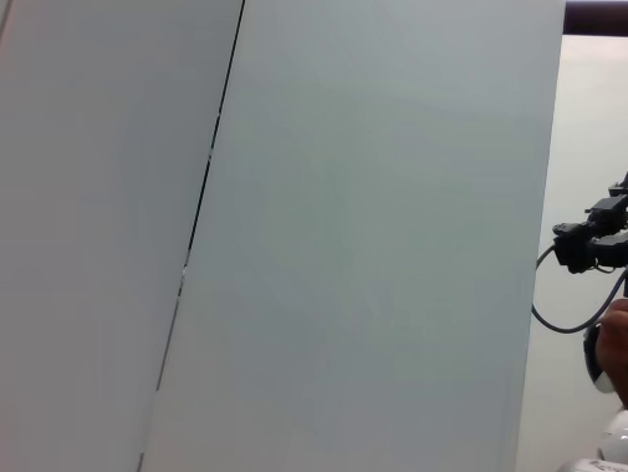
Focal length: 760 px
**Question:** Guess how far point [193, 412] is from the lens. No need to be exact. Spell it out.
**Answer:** Eight hundred fifty-seven millimetres.

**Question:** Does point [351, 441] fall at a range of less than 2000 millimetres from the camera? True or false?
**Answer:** True.

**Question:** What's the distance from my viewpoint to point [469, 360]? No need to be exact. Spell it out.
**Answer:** Eight hundred thirty-one millimetres.

